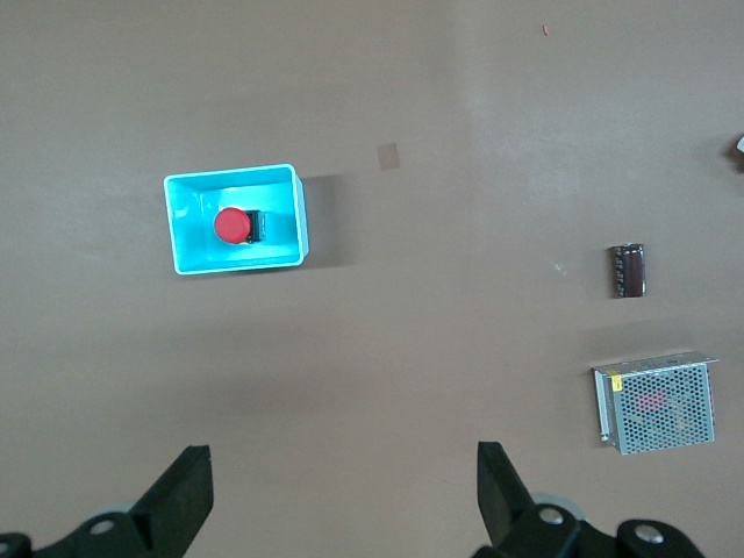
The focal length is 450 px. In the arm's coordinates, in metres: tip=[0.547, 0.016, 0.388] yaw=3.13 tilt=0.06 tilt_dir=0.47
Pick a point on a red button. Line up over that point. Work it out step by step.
Red button: pixel (230, 221)
Going straight down, the gripper lands at: (385, 296)
Offset right in the image: about -0.160 m
Offset up in the image: about 0.094 m
Image right, in the arm's axes = (cos(yaw), sin(yaw)) = (cos(3.13), sin(3.13)) = (-1.000, 0.012)
Image up, in the arm's axes = (-sin(yaw), cos(yaw)) = (-0.012, -1.000)
Move = offset right * image right + offset up * image up = -0.160 * (-1.000, 0.012) + 0.094 * (-0.012, -1.000) = (0.159, -0.096) m
New position = tip + move = (0.547, 0.016) + (0.159, -0.096) = (0.706, -0.080) m
Length of the move = sqrt(0.159^2 + (-0.096)^2) = 0.186 m
Lined up before moving (within 0.02 m)? 0.186 >= 0.02, so no
